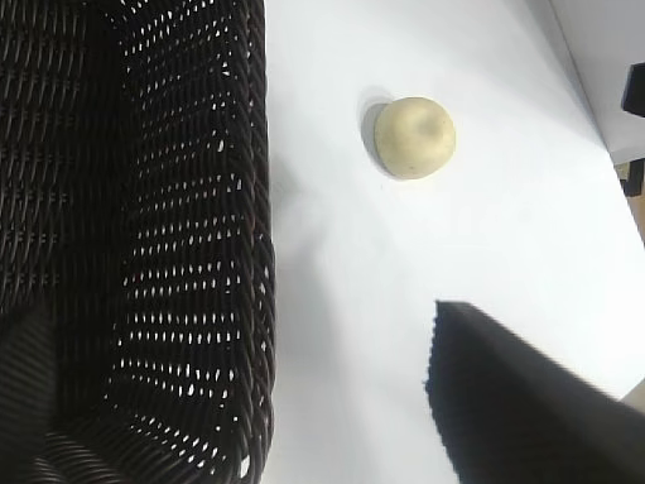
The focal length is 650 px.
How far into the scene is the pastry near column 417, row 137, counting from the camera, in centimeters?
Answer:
~61.2 cm
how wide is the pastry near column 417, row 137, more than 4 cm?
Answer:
Yep
